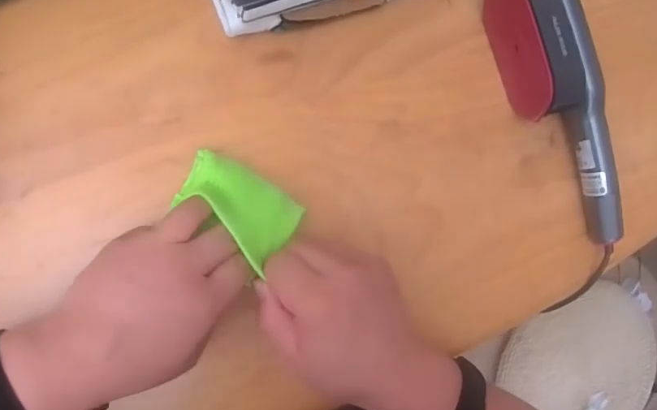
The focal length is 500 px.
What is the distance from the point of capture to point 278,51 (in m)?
0.378

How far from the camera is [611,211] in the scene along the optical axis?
40.6 centimetres

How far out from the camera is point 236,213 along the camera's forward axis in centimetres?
31.6

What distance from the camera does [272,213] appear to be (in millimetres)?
328

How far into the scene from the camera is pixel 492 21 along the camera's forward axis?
0.405 meters

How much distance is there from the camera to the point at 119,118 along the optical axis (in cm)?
35.0
